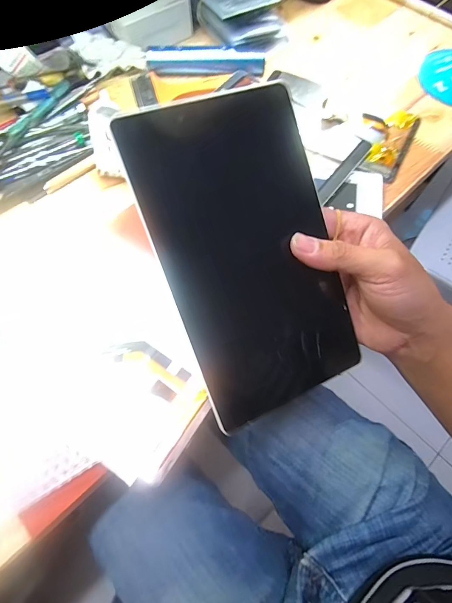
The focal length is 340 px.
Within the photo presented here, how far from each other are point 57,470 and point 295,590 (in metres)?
0.278

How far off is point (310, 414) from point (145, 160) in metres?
0.342

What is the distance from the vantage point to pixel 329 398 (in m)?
0.445

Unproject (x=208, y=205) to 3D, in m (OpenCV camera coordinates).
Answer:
(-0.011, -0.061, 0.216)

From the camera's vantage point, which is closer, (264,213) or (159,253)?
(159,253)

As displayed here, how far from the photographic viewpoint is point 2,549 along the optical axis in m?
0.253

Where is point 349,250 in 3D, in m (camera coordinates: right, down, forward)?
(0.080, -0.033, 0.220)

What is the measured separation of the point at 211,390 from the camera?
0.222 meters

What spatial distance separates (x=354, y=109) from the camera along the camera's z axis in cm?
45.0

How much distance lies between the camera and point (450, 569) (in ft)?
1.069

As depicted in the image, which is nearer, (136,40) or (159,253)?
(159,253)

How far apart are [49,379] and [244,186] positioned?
0.272m

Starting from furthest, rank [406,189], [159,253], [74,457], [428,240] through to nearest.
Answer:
[428,240] > [406,189] > [74,457] > [159,253]

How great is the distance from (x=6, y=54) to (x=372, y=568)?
70.5 cm

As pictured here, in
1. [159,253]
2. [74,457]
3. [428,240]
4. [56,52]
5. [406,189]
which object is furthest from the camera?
[428,240]

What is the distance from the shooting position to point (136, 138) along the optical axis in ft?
0.633

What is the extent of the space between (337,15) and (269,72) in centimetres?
16.0

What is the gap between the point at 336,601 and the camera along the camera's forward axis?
33.7 cm

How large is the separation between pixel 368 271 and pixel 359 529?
0.308 meters

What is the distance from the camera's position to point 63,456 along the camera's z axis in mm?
254

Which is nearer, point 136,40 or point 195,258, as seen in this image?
point 195,258

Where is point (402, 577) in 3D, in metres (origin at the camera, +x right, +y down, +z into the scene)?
(0.165, 0.258, 0.317)

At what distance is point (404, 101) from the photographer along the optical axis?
440 millimetres
